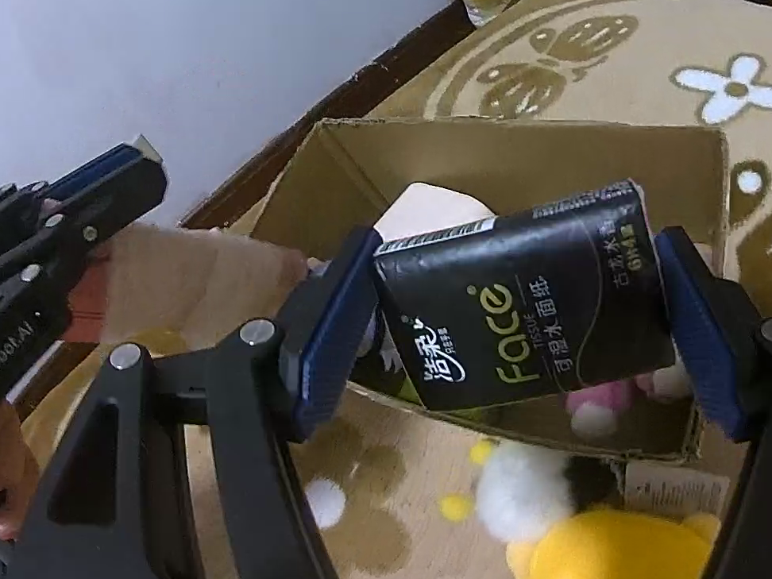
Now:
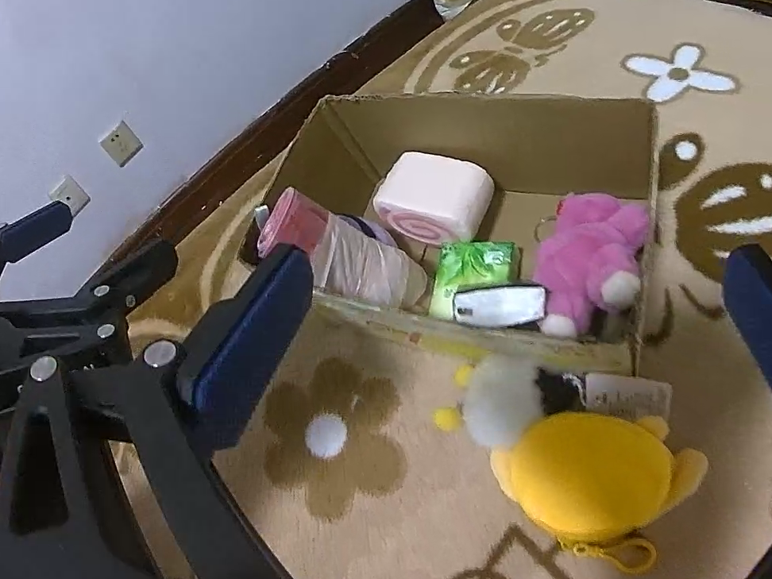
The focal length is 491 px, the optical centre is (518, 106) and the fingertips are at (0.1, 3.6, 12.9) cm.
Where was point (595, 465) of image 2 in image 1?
[627, 566]
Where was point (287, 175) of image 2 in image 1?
[277, 206]
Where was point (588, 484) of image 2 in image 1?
out of view
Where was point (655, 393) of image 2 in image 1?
[708, 484]
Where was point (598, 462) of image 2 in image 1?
[631, 563]
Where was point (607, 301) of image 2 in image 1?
[660, 391]
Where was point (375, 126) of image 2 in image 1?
[380, 154]
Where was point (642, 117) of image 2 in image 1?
[708, 148]
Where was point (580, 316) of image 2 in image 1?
[623, 403]
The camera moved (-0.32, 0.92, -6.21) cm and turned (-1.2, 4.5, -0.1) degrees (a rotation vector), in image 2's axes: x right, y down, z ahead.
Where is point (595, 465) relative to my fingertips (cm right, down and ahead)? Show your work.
Match in image 1: (627, 566)
Lens distortion: too large to triangulate
Estimated depth ~ 19.9 cm
Right of the camera ~ 3.9 cm
Down from the camera ~ 18.3 cm
Offset = (right, down, depth) - fingertips = (3.9, 18.3, 19.9) - (0.1, 3.6, 12.9) = (3.8, 14.7, 7.0) cm
Between the fingers? no
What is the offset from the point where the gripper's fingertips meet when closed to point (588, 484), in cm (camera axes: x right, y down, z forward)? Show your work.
Match in image 1: out of view, so can't triangulate
Estimated depth ~ 19.4 cm
Right of the camera ~ 3.6 cm
Down from the camera ~ 19.4 cm
Offset = (right, down, depth) - fingertips = (3.6, 19.4, 19.4) - (0.1, 3.6, 12.9) = (3.5, 15.8, 6.5) cm
Between the fingers? no
